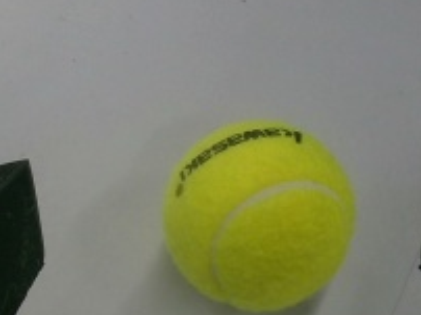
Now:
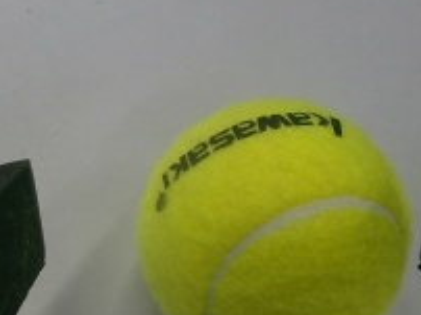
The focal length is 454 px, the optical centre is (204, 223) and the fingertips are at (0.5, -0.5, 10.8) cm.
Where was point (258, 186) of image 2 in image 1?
[243, 175]
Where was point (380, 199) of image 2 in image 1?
[327, 183]
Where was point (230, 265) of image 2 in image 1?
[226, 227]
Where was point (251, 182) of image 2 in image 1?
[238, 172]
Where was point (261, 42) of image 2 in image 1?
[253, 80]
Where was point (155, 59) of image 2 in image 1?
[170, 94]
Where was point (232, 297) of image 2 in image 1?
[228, 249]
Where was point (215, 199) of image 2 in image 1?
[216, 184]
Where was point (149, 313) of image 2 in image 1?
[170, 273]
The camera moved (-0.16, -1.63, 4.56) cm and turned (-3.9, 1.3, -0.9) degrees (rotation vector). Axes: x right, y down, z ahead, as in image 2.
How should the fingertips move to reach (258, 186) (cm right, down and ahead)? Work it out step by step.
Match in image 1: (243, 175)
Lens distortion: small
Without the rotation = (243, 175) rotated by (3.9, -1.3, 0.9) degrees = (234, 144)
Disparity in y = 144 - 186 = -42 px
Pixels from centre = 144 - 223 = -79 px
Depth = (focal length * move down - pixels from centre * move ahead) / disparity = (454 * (-1.63) - (-79) * 4.56) / (-42) = (-740.02 - (-360.24)) / (-42) = -379.78 / (-42) = 9.0 cm
Right of the camera = (x - centre x) * depth / focal length = (258 - 204) * 9.0 / 454 = 1.1 cm
Down from the camera = (y - centre y) * depth / focal length = (186 - 223) * 9.0 / 454 = -0.7 cm
Offset = (right, down, depth) - fingertips = (1.1, -0.7, 9.0) - (0.5, -0.5, 10.8) = (0.6, -0.2, -1.8) cm
Between the fingers? yes
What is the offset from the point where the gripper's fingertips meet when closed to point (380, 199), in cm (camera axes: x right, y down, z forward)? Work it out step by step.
Match in image 1: (327, 183)
Lens distortion: small
Without the rotation = (327, 183) rotated by (3.9, -1.3, 0.9) degrees = (318, 154)
Disparity in x = 318 - 380 = -62 px
Pixels from centre = 318 - 204 = 114 px
Depth = (focal length * move right - pixels from centre * move ahead) / disparity = (454 * (-0.16) - 114 * 4.56) / (-62) = (-72.64 - 519.84) / (-62) = -592.48 / (-62) = 9.6 cm
Right of the camera = (x - centre x) * depth / focal length = (380 - 204) * 9.6 / 454 = 3.7 cm
Down from the camera = (y - centre y) * depth / focal length = (199 - 223) * 9.6 / 454 = -0.5 cm
Offset = (right, down, depth) - fingertips = (3.7, -0.5, 9.6) - (0.5, -0.5, 10.8) = (3.2, 0.0, -1.2) cm
Between the fingers? maybe
